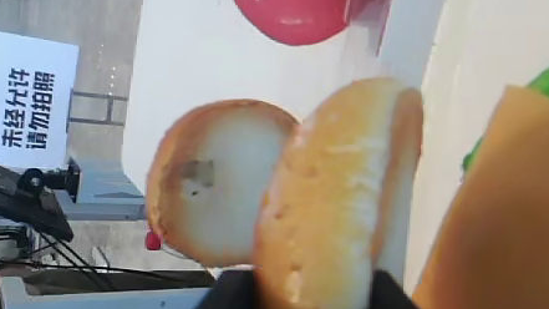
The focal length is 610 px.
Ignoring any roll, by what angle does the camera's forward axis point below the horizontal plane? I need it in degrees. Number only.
29
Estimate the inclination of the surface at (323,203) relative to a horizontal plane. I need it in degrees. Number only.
41
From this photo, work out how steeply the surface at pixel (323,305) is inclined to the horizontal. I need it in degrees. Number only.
52
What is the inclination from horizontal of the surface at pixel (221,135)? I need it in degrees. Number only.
81
